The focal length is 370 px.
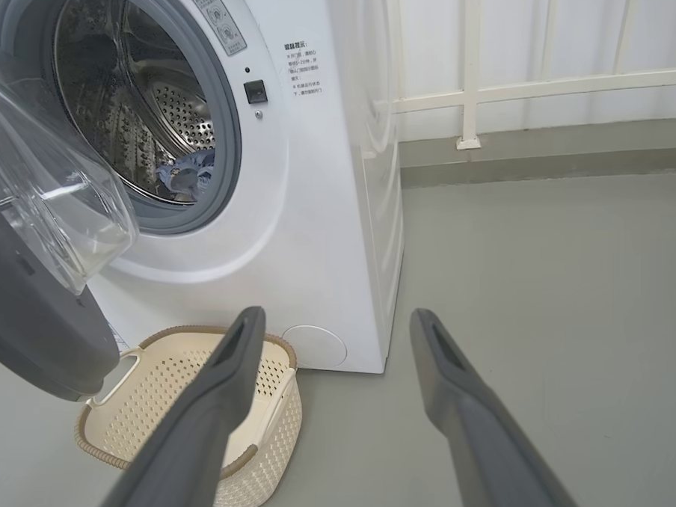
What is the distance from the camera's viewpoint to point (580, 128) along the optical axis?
1.111 m

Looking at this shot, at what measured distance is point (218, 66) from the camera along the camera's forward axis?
1.220 feet

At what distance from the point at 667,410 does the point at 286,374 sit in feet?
1.623

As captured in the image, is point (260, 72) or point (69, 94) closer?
point (260, 72)

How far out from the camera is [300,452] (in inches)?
20.14

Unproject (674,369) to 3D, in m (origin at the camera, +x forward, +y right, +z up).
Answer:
(0.513, 0.476, -0.164)

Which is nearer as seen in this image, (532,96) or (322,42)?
(322,42)

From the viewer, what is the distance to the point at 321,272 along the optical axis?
0.477 meters

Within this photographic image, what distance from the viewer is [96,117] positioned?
0.597 metres

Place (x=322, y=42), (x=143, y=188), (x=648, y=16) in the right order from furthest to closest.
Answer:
(x=648, y=16) → (x=143, y=188) → (x=322, y=42)

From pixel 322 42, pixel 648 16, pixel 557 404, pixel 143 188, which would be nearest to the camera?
pixel 322 42

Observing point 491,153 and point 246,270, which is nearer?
point 246,270

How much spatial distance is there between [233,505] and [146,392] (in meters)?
0.241

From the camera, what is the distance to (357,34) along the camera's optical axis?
0.398 metres

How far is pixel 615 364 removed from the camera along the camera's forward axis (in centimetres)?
53.9

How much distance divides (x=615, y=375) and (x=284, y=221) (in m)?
0.514

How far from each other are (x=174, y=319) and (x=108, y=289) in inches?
4.87

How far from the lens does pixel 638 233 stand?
2.532ft

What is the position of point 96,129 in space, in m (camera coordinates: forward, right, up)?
(0.593, -0.405, 0.208)

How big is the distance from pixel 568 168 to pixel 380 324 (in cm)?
79.1

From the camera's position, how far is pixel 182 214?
496mm

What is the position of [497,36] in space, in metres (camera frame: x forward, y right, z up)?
(0.974, 0.422, 0.576)

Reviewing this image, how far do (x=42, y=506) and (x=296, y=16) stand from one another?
72.9 centimetres
